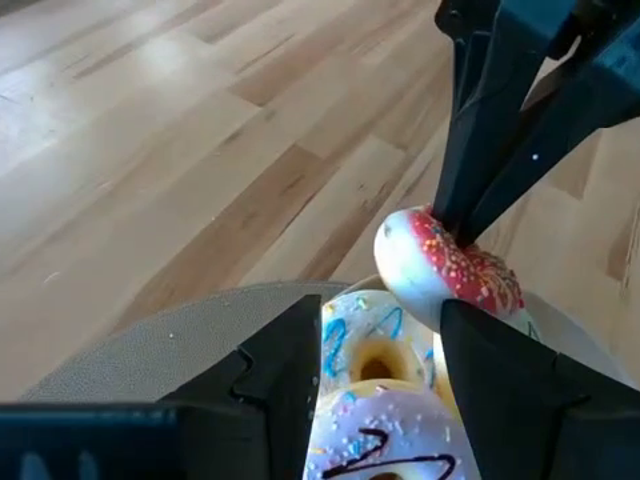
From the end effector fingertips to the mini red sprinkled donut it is 16mm.
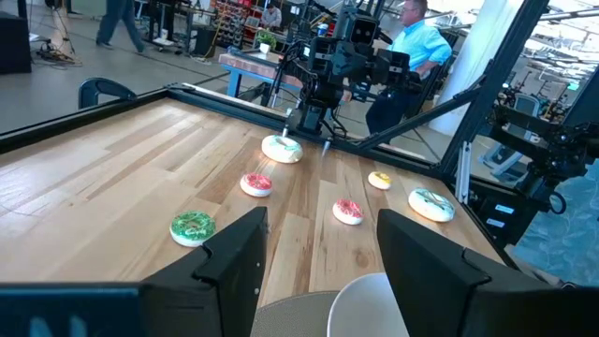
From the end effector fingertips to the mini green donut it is 262mm.
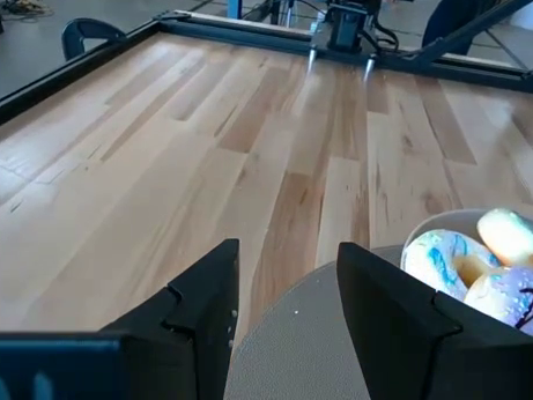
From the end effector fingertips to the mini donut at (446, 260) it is 174mm.
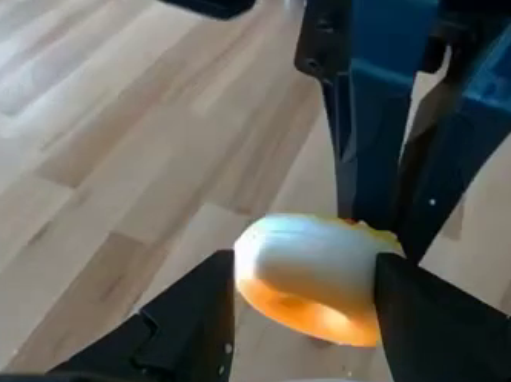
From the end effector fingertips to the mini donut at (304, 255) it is 7mm.
